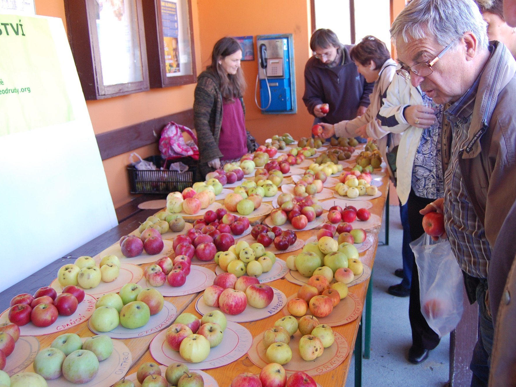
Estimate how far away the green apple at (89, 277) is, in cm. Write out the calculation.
Opposite edges: (77, 277), (101, 277)
Physical size ~ 8.5 cm
Size in pixels = 101 - 77 = 24 px
Focal length ~ 450 px
Distance from the camera = focal length * physical size / size in pixels = 450 * 8.5 / 24 = 159.4 cm
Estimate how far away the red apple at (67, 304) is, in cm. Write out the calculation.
Opposite edges: (54, 304), (78, 304)
Physical size ~ 7.8 cm
Size in pixels = 78 - 54 = 24 px
Distance from the camera = focal length * physical size / size in pixels = 450 * 7.8 / 24 = 146.2 cm
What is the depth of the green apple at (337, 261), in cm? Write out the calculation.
Opposite edges: (323, 261), (347, 261)
Physical size ~ 9.5 cm
Size in pixels = 347 - 323 = 24 px
Distance from the camera = focal length * physical size / size in pixels = 450 * 9.5 / 24 = 178.1 cm
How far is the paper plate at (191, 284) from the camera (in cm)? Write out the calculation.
Opposite edges: (143, 288), (211, 271)
Physical size ~ 25.8 cm
Size in pixels = sqrt((211 - 143)**2 + (288 - 271)**2) = 70 px
Distance from the camera = focal length * physical size / size in pixels = 450 * 25.8 / 70 = 165.9 cm
